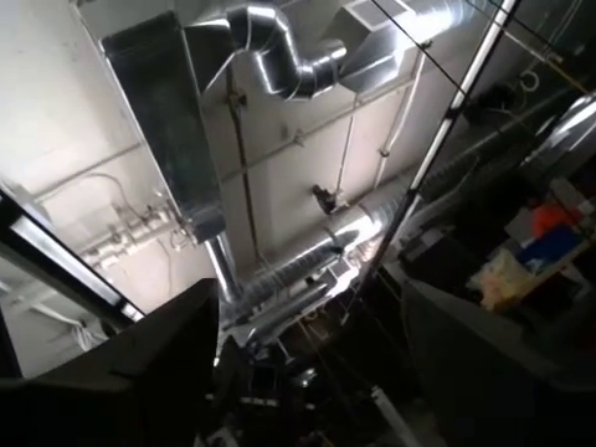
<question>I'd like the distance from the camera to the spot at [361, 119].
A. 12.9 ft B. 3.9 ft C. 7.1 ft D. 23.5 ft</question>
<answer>A</answer>
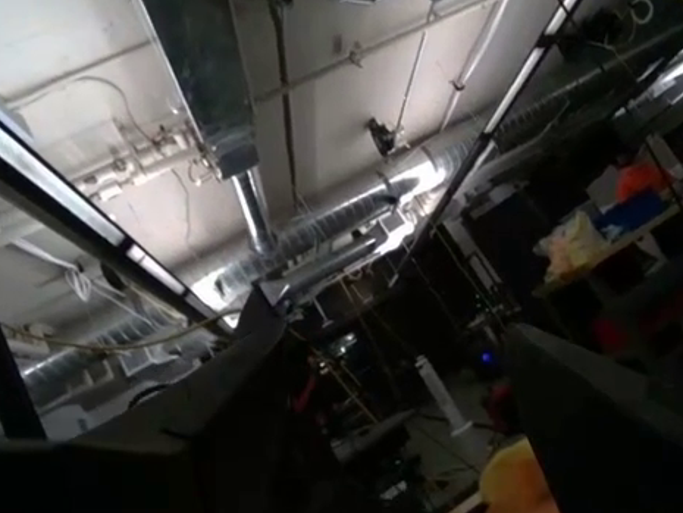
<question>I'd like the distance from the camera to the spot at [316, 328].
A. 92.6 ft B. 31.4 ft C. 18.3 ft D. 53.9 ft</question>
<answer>C</answer>
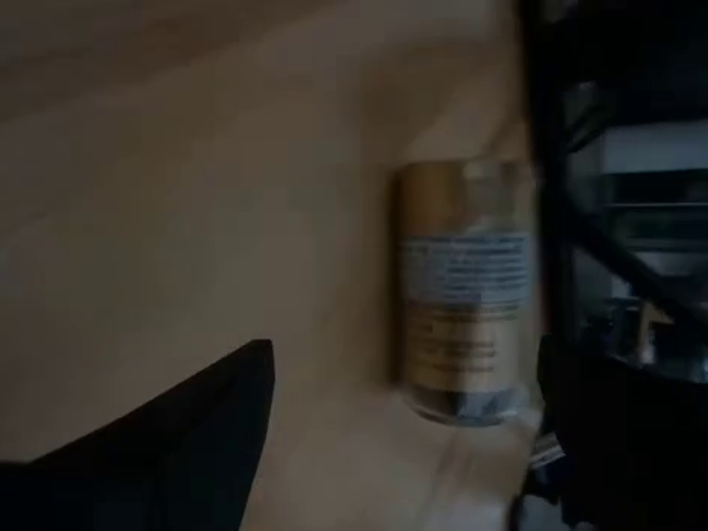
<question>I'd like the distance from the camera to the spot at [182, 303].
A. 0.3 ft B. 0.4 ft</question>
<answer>B</answer>
